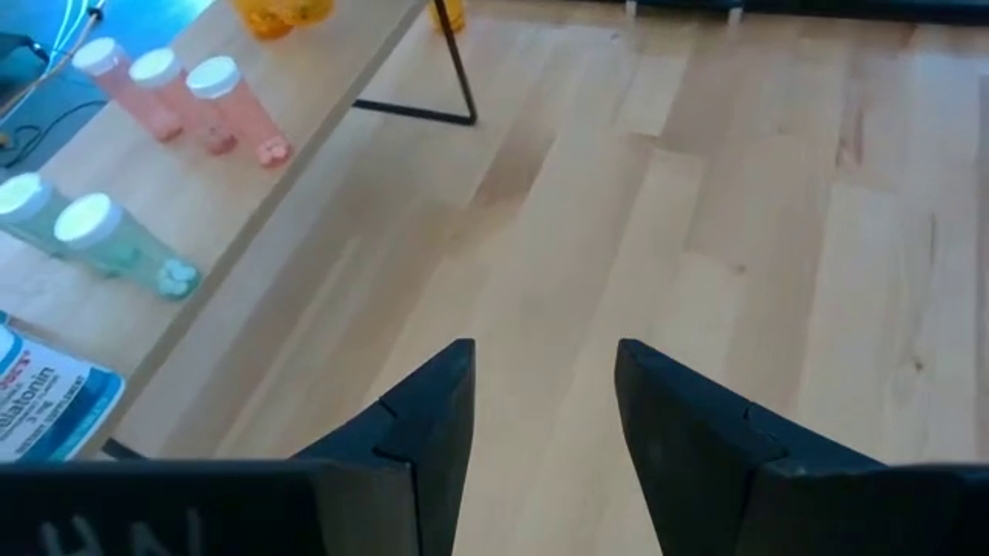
Q1. After mirroring the image left-to-right, which would appear higher, the pale green medicine bottle seen at (104, 238) or the white cap seen at (214, 76)?
[A] the pale green medicine bottle
[B] the white cap
A1. B

Q2. Would a small pan to the left move the white cap seen at (214, 76) closer to the edge of the picture?
[A] yes
[B] no
A2. B

